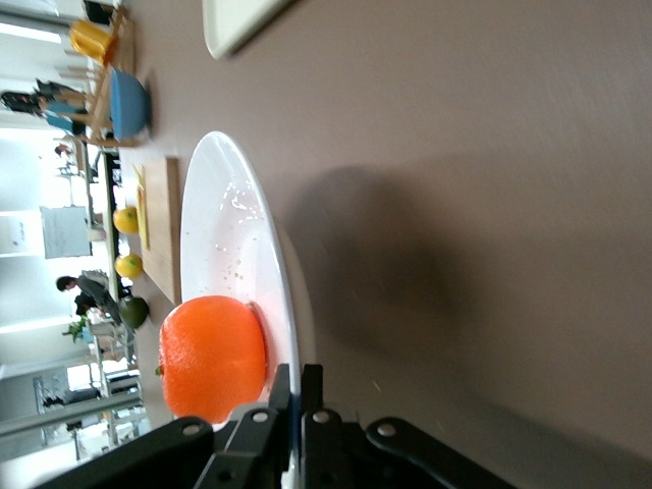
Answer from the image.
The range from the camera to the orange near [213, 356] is 8in.
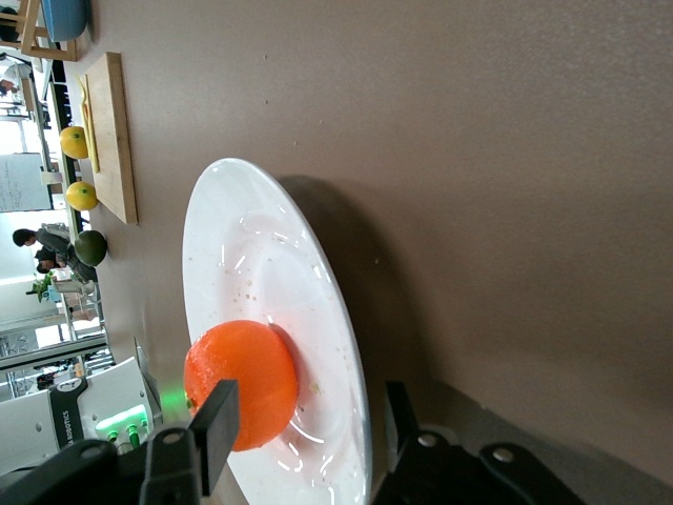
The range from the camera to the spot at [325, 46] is 8in.
